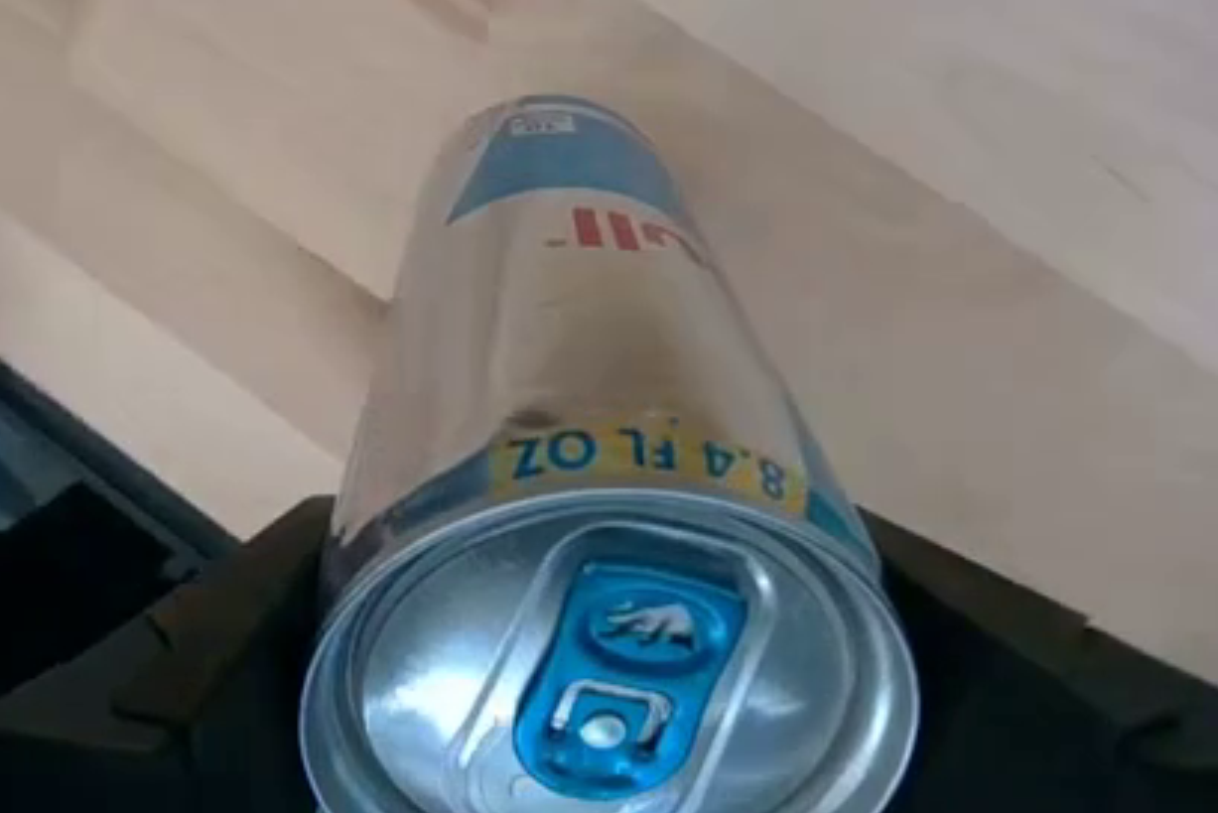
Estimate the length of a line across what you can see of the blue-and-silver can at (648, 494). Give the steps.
True size ≈ 4.4 cm
Edges: (344, 490), (844, 497)
Size in pixels = √((844 - 344)² + (497 - 490)²) = 500 px
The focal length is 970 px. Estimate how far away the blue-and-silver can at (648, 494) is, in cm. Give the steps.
Distance = focal length × true size / size in pixels = 970 × 4.4 / 500 = 8.5 cm
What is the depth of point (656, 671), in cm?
8.0
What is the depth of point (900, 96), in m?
0.199
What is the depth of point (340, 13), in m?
0.232
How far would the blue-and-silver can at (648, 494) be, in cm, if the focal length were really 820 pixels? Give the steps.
Distance = focal length × true size / size in pixels = 820 × 4.4 / 500 = 7.2 cm
